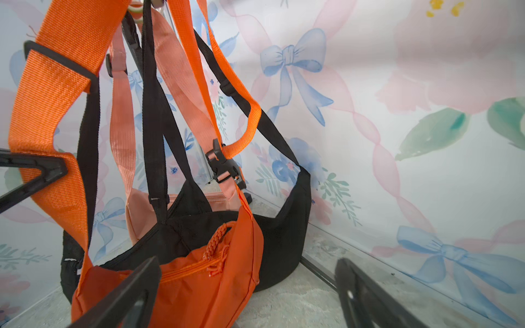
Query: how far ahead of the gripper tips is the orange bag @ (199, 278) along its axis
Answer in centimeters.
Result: About 11.7 centimeters along the axis.
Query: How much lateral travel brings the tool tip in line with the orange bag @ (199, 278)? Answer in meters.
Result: From here, 0.081 meters left.
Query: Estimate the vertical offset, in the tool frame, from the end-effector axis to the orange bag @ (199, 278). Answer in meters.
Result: It's 0.186 meters down in the gripper's frame.
